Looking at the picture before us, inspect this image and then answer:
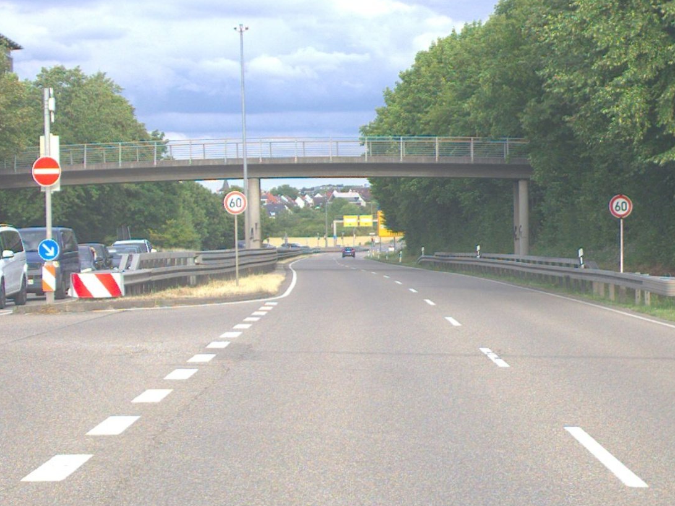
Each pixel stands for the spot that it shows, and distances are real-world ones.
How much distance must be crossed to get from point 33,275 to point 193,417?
32.2m

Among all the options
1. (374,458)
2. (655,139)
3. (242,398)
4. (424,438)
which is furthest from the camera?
(655,139)

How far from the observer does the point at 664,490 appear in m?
12.8

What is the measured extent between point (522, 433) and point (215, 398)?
437cm

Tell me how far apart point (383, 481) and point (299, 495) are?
83 centimetres

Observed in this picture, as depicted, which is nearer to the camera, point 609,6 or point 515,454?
point 515,454

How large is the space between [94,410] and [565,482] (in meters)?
6.33

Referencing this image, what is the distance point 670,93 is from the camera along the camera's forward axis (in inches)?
1888

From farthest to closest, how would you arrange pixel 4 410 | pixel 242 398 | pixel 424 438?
pixel 242 398, pixel 4 410, pixel 424 438

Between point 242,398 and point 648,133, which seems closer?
point 242,398

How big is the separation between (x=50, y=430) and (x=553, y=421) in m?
4.10

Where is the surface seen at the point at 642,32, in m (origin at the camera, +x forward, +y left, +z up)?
(47.31, -6.82, 4.90)

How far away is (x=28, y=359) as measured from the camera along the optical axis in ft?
86.8

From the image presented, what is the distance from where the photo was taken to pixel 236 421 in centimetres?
1723

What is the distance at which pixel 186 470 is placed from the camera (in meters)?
13.8

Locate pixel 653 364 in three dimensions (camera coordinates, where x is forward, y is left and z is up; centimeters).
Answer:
(2526, -377, -132)

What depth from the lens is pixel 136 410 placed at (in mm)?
18440

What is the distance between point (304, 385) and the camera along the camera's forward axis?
2148 centimetres

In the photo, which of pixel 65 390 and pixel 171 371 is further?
pixel 171 371

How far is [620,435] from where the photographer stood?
1625 cm

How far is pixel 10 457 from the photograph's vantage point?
14.6 meters

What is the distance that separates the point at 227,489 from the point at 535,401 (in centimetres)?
718

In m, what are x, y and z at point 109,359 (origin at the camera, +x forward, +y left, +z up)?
(26.21, 2.81, -1.31)
